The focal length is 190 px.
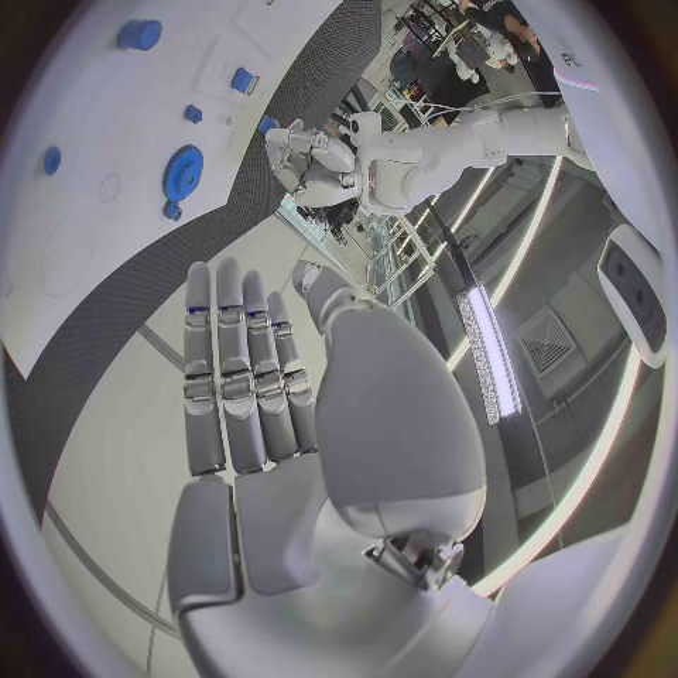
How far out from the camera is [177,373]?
2.074ft

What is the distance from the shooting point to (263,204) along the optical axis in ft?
1.766

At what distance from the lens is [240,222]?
1.512 feet

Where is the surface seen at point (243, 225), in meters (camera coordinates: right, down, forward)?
(-0.263, -0.269, 0.493)

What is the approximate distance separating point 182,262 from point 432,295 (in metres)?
2.533

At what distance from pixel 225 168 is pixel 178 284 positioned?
207 millimetres

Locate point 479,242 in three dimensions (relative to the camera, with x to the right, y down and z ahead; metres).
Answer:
(2.175, -1.131, 2.166)

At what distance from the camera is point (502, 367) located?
1.384 ft

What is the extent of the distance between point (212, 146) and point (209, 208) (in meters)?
0.114

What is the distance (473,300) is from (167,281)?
0.812 meters

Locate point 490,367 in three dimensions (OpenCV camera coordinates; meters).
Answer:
(0.471, 0.072, 0.445)

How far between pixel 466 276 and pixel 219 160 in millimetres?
728

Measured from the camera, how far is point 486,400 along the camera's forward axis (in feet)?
1.395

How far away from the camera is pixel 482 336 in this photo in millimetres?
484

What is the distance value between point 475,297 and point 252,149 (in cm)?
69.7

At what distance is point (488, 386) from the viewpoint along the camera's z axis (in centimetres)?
43.7

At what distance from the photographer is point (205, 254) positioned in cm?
36.7

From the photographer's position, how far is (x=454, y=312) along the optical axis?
1980 millimetres
